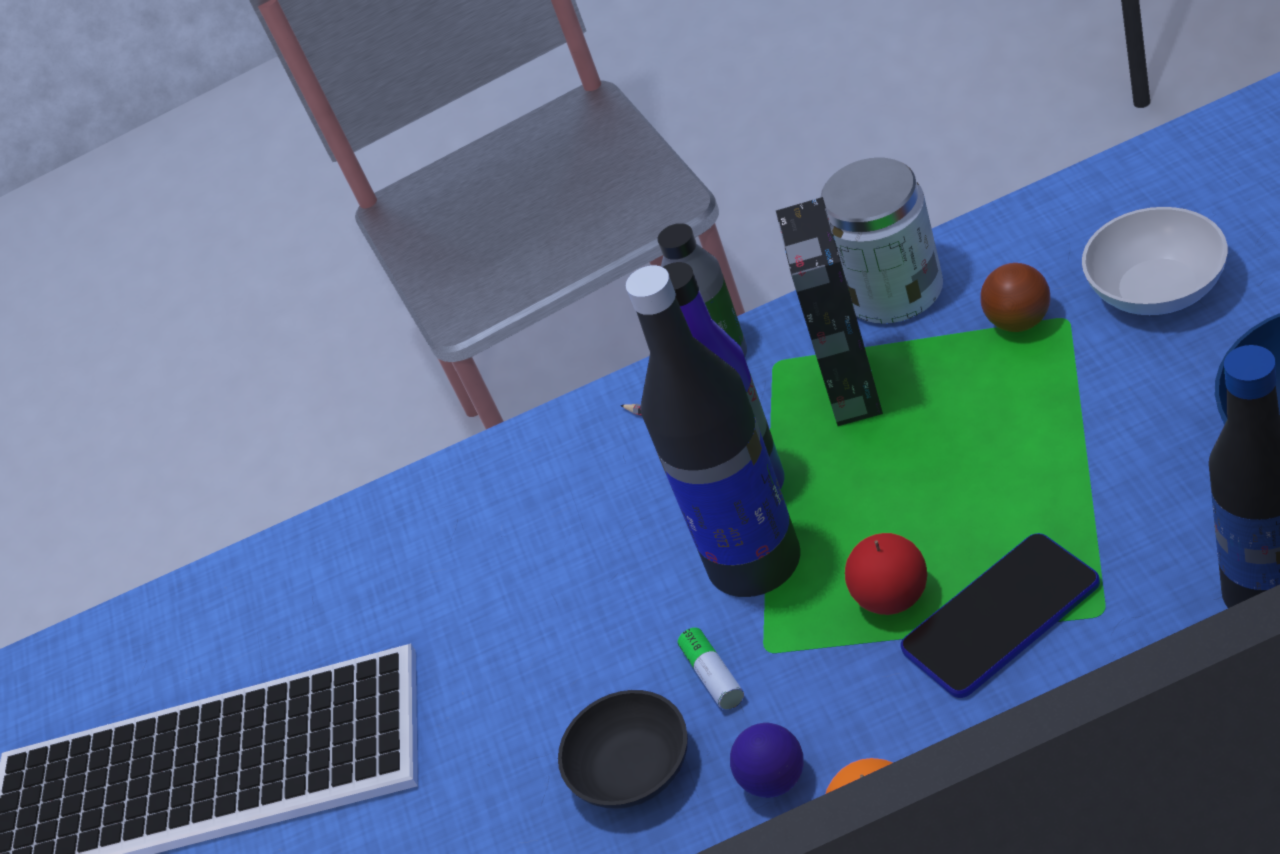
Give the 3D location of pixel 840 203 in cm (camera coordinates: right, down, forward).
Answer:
(16.5, -18.4, 152.0)

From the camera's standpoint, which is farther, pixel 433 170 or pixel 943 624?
pixel 433 170

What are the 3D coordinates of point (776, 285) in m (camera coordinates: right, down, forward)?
(0.226, -0.234, 3.060)

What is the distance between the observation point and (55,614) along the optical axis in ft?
9.887

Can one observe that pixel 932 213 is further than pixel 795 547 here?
Yes

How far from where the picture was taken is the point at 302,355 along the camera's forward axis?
3290 mm

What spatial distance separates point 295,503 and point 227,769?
1.624m

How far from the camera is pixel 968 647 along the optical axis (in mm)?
1324

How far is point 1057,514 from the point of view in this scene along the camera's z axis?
139.3 centimetres

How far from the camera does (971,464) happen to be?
4.758ft

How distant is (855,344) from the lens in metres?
1.455

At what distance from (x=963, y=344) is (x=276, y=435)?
185.1 cm

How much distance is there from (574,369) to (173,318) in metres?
0.880

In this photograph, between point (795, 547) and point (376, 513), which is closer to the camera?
point (795, 547)

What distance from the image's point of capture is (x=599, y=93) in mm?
2765

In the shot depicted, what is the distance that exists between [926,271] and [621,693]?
0.456m

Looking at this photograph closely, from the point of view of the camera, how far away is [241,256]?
3549 millimetres
